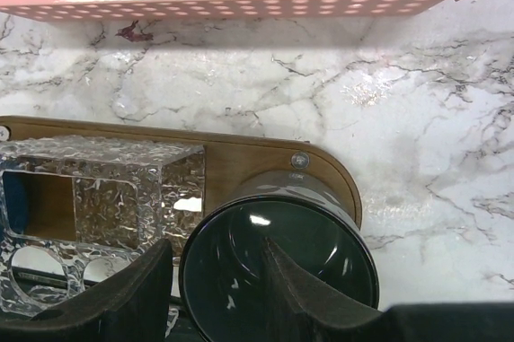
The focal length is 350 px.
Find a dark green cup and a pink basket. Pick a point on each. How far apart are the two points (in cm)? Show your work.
Dark green cup: at (225, 276), depth ≈ 21.2 cm
Pink basket: at (39, 1), depth ≈ 17.6 cm
Gap in the image plane ≈ 17.4 cm
Depth gap = 21.2 − 17.6 = 3.6 cm
Distance = √(gap in the image plane² + depth gap²) = √(17.4² + 3.6²) = 17.8 cm
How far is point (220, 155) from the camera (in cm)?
23.7
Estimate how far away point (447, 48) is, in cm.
21.9
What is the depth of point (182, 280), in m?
0.167
